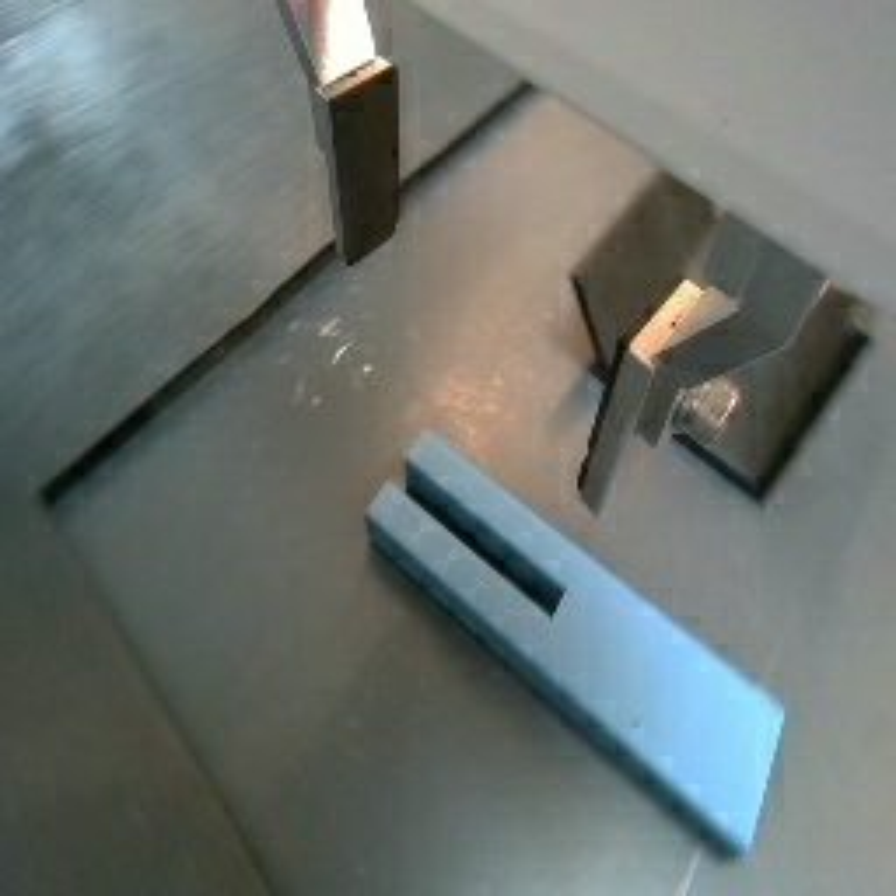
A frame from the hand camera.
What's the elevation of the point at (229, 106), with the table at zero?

It's 0.057 meters up.

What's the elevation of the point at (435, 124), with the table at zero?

Its height is 0.018 meters.

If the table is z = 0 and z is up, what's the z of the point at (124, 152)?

It's 0.061 meters up.

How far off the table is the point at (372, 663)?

Its height is 0.000 meters.

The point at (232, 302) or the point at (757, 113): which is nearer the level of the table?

The point at (232, 302) is lower.

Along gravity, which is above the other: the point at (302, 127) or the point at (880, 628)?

The point at (302, 127) is higher.

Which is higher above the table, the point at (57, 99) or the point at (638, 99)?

The point at (638, 99) is higher.

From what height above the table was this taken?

The camera is at 0.198 meters.

